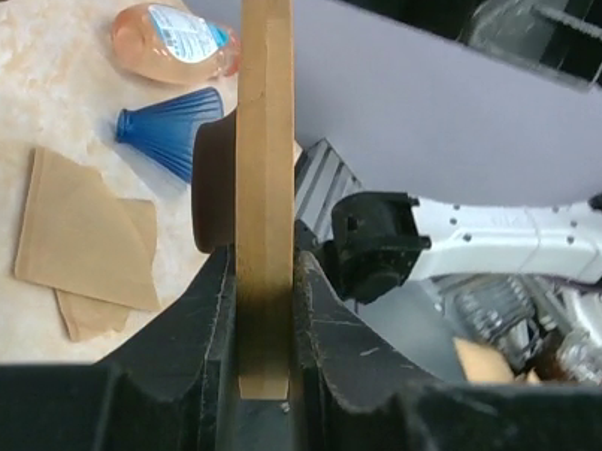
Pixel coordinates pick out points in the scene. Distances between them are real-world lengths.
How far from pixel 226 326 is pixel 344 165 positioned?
2.586 feet

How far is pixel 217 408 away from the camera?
0.077m

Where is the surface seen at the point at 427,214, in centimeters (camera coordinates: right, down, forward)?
(11.2, -1.1, 53.0)

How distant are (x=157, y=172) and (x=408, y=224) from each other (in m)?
0.233

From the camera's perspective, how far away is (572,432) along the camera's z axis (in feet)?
0.110

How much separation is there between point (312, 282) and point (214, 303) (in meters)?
0.022

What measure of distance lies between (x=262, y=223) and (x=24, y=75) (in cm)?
41.8

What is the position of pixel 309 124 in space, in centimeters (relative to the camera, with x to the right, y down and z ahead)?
(1.2, -14.7, 84.8)

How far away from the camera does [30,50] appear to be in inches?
18.58

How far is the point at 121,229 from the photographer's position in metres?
0.459

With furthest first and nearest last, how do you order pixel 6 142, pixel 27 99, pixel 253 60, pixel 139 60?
pixel 139 60, pixel 27 99, pixel 6 142, pixel 253 60

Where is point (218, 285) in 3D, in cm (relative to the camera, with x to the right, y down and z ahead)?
(-1.6, 1.2, 11.4)

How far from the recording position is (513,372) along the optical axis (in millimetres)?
977

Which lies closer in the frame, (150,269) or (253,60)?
(253,60)

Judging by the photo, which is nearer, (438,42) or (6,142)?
(6,142)

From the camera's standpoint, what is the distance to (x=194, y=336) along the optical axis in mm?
89

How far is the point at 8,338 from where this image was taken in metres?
0.352

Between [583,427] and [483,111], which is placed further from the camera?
[483,111]

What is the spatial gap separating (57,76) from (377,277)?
326mm

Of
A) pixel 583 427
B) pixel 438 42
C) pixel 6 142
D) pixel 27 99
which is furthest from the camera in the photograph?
pixel 438 42

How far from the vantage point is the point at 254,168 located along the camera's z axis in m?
0.120

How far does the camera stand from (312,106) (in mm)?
832

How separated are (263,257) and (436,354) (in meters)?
0.757
